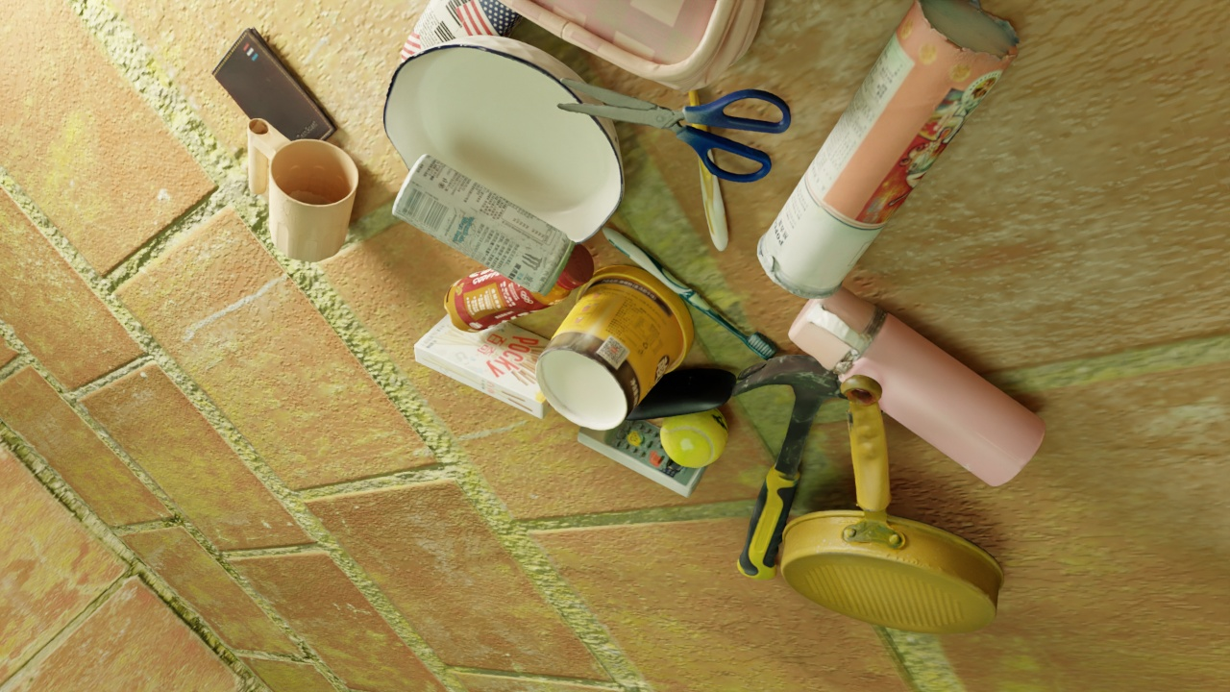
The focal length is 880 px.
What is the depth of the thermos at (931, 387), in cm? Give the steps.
Opposite edges: (805, 304), (1030, 460)
Real span parallel to the image plane ≈ 21.0 cm
Span in the image = √((1030 - 805)² + (460 - 304)²) = 274 px
Distance = focal length × real span / span in the image = 880 × 21.0 / 274 = 67.4 cm
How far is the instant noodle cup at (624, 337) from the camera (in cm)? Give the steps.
Opposite edges: (663, 283), (559, 413)
Real span parallel to the image plane ≈ 15.1 cm
Span in the image = √((663 - 559)² + (413 - 283)²) = 166 px
Distance = focal length × real span / span in the image = 880 × 15.1 / 166 = 80.0 cm
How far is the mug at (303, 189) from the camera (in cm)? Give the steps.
Opposite edges: (251, 119), (333, 255)
Real span parallel to the image plane ≈ 16.4 cm
Span in the image = √((333 - 251)² + (255 - 119)²) = 159 px
Distance = focal length × real span / span in the image = 880 × 16.4 / 159 = 90.8 cm
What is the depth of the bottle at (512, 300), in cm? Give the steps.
Opposite edges: (446, 311), (593, 261)
Real span parallel to the image plane ≈ 15.0 cm
Span in the image = √((593 - 446)² + (311 - 261)²) = 155 px
Distance = focal length × real span / span in the image = 880 × 15.0 / 155 = 85.2 cm
